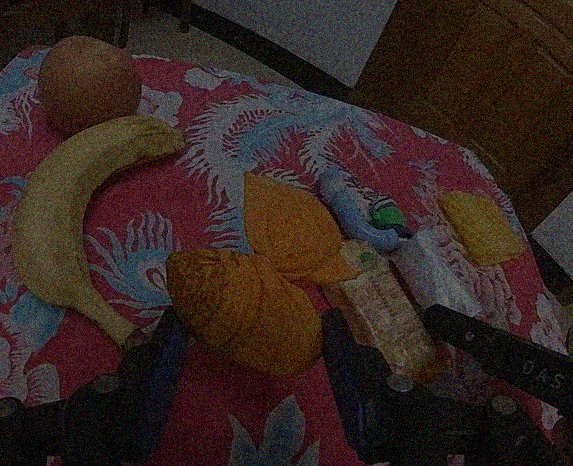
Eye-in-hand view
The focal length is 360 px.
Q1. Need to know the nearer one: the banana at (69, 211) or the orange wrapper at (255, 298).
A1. orange wrapper

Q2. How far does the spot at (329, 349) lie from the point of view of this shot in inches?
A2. 4.3

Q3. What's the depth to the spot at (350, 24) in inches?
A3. 49.7

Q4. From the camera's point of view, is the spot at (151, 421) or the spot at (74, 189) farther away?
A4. spot at (74, 189)

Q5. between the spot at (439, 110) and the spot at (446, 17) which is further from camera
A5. spot at (439, 110)

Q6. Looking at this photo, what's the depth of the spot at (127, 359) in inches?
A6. 3.4

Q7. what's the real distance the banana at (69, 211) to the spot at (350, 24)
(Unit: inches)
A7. 56.7

